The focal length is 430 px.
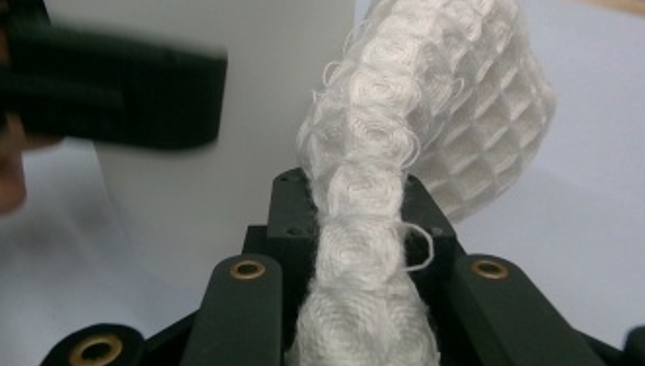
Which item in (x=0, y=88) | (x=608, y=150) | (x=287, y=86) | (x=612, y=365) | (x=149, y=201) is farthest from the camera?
(x=608, y=150)

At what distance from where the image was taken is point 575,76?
11.14 inches

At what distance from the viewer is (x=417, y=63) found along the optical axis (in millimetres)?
93

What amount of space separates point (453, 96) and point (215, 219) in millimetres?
93

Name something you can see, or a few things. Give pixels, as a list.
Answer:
- cloth [423, 152]

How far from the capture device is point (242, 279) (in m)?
0.069

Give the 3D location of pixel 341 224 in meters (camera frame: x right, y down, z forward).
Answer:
(0.003, 0.007, 0.074)

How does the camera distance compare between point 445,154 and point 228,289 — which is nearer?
point 228,289

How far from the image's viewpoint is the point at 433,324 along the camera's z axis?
8.0cm

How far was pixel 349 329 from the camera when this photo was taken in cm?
6.3

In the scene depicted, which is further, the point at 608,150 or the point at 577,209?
the point at 608,150

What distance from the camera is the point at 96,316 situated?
17.4cm

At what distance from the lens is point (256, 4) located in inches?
4.44

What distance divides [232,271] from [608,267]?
0.176 meters

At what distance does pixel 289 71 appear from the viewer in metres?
0.126

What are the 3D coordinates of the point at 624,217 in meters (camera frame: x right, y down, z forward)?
(0.140, 0.016, 0.200)

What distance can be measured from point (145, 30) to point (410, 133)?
77 millimetres

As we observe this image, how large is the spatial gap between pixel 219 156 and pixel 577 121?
0.217 meters
